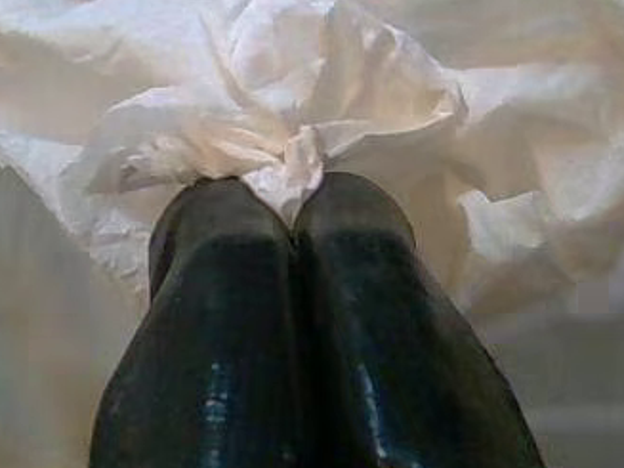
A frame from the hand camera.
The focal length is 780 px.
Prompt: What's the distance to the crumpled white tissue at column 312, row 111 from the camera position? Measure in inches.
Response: 4.1 inches

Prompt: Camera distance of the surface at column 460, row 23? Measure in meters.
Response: 0.127 meters

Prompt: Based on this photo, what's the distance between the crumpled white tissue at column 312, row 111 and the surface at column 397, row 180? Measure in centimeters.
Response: 1.7 centimeters

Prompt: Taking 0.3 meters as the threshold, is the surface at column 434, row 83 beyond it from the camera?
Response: nope

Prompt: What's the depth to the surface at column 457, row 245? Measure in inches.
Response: 4.7 inches

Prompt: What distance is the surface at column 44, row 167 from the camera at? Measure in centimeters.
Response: 12.2 centimeters

